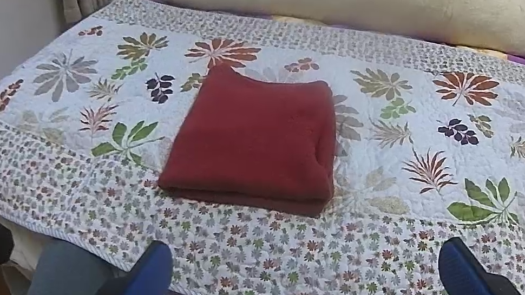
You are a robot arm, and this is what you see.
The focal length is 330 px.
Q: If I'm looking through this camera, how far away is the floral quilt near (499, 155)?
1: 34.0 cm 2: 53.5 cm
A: 2
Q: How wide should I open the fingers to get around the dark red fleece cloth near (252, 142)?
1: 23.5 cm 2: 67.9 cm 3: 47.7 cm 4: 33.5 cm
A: 1
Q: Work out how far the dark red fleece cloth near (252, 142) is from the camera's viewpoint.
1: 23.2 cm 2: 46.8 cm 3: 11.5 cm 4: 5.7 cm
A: 2
